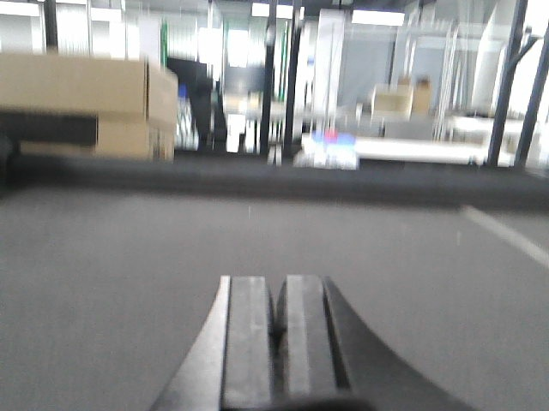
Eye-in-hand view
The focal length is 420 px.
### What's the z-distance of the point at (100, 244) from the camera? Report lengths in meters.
0.642

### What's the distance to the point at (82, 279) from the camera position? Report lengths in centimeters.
52.9

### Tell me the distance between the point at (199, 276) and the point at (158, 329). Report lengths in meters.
0.125

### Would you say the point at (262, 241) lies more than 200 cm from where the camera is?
No

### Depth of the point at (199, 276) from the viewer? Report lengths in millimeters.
552

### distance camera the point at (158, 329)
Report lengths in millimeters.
432

